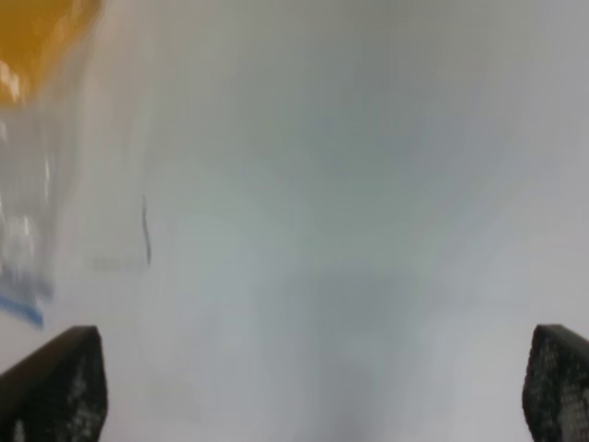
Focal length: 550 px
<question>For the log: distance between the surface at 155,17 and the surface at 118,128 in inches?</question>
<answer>about 2.6 inches</answer>
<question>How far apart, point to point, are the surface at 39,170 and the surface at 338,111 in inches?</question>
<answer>about 7.0 inches</answer>
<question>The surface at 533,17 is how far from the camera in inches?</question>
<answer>about 11.2 inches</answer>
